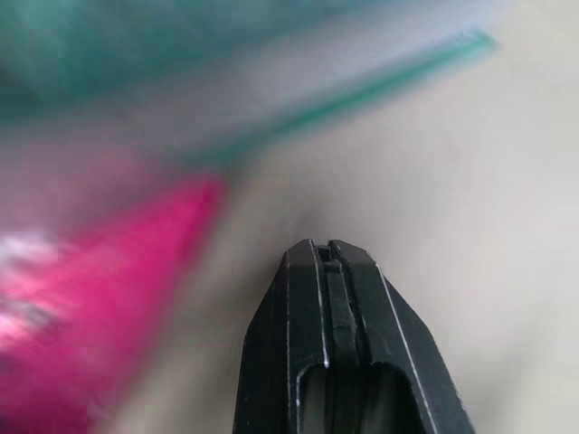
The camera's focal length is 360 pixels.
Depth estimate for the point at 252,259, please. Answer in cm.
9.1 cm
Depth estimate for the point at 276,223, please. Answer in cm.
10.1 cm
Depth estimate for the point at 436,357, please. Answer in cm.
6.1 cm
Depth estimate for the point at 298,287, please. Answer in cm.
6.7 cm
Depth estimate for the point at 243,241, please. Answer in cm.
9.2 cm
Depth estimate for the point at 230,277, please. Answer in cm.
8.8 cm
